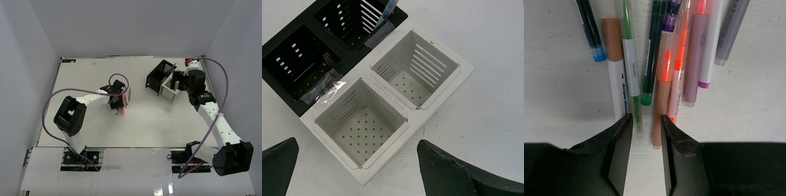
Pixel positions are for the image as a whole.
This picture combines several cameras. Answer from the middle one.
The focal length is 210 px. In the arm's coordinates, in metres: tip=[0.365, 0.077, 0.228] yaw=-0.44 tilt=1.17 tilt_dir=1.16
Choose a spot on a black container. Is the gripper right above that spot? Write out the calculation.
Black container: at (296, 56)
Going straight down, the gripper lands at: (365, 157)
Offset right in the picture ≈ -0.105 m
Offset up in the picture ≈ 0.151 m
Picture right, in the arm's axes = (cos(yaw), sin(yaw)) = (cos(-0.44), sin(-0.44)) = (0.905, -0.426)
Picture up, in the arm's axes = (-sin(yaw), cos(yaw)) = (0.426, 0.905)
Move = offset right · picture right + offset up · picture up = -0.105 · (0.905, -0.426) + 0.151 · (0.426, 0.905) = (-0.031, 0.181) m
Goal = tip + move = (0.365, 0.077) + (-0.031, 0.181) = (0.334, 0.258) m
Length of the move = √((-0.031)² + 0.181²) = 0.184 m
Lined up (within 0.02 m)? 0.184 ≥ 0.02, so no
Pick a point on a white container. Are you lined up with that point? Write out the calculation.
White container: at (446, 96)
Going straight down, the gripper lands at: (365, 157)
Offset right in the picture ≈ 0.092 m
Offset up in the picture ≈ 0.067 m
Picture right, in the arm's axes = (cos(yaw), sin(yaw)) = (cos(-0.44), sin(-0.44)) = (0.905, -0.426)
Picture up, in the arm's axes = (-sin(yaw), cos(yaw)) = (0.426, 0.905)
Move = offset right · picture right + offset up · picture up = 0.092 · (0.905, -0.426) + 0.067 · (0.426, 0.905) = (0.112, 0.021) m
Goal = tip + move = (0.365, 0.077) + (0.112, 0.021) = (0.477, 0.098) m
Length of the move = √(0.112² + 0.021²) = 0.114 m
Lined up (within 0.02 m)? 0.114 ≥ 0.02, so no
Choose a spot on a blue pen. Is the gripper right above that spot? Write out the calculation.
Blue pen: at (389, 6)
Going straight down, the gripper lands at: (365, 157)
Offset right in the picture ≈ 0.030 m
Offset up in the picture ≈ 0.176 m
Picture right, in the arm's axes = (cos(yaw), sin(yaw)) = (cos(-0.44), sin(-0.44)) = (0.905, -0.426)
Picture up, in the arm's axes = (-sin(yaw), cos(yaw)) = (0.426, 0.905)
Move = offset right · picture right + offset up · picture up = 0.030 · (0.905, -0.426) + 0.176 · (0.426, 0.905) = (0.102, 0.147) m
Goal = tip + move = (0.365, 0.077) + (0.102, 0.147) = (0.467, 0.224) m
Length of the move = √(0.102² + 0.147²) = 0.179 m
Lined up (within 0.02 m)? 0.179 ≥ 0.02, so no
